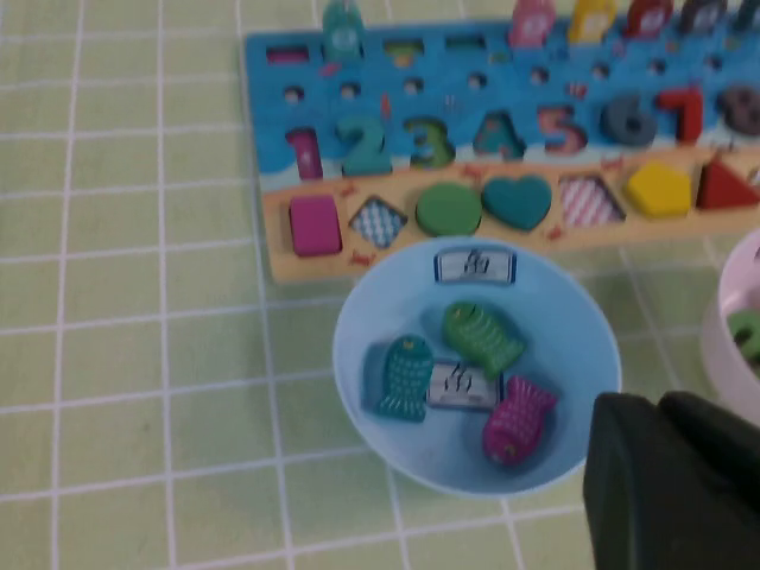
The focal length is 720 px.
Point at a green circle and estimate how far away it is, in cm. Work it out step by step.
Pixel: (449, 208)
Opposite edges: (416, 209), (481, 209)
Size in pixels = 481 - 416 = 65 px
True size ≈ 3.4 cm
Distance from the camera = focal length · true size / size in pixels = 720 · 3.4 / 65 = 37.7 cm
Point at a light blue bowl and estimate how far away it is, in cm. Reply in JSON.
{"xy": [571, 356], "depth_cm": 32.6}
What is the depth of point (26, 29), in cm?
43.9
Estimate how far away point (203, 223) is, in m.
0.377
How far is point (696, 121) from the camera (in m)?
0.423
